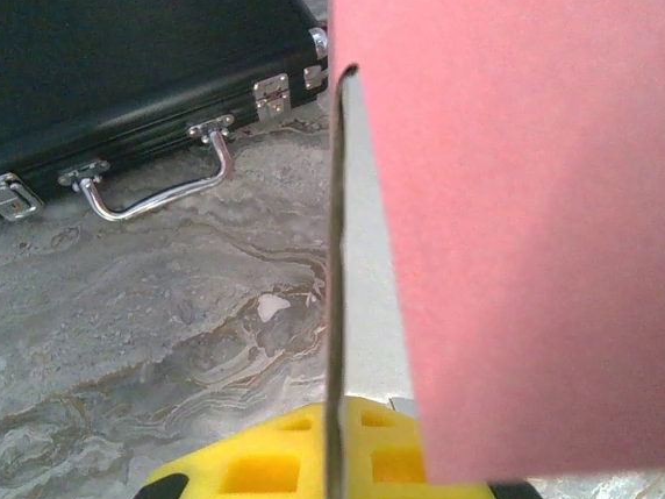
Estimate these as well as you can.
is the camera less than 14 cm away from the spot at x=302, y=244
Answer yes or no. No
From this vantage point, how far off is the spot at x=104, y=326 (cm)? Roughly 30.1 cm from the viewpoint.
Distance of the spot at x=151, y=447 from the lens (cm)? 27.1 cm.
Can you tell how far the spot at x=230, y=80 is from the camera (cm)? I'd estimate 31.4 cm.
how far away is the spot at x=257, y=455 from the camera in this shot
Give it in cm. Roughly 7.0 cm from the viewpoint.
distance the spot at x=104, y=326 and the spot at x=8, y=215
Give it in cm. I get 10.5 cm.
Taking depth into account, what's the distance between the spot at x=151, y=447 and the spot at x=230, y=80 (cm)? Roughly 24.3 cm in a straight line.
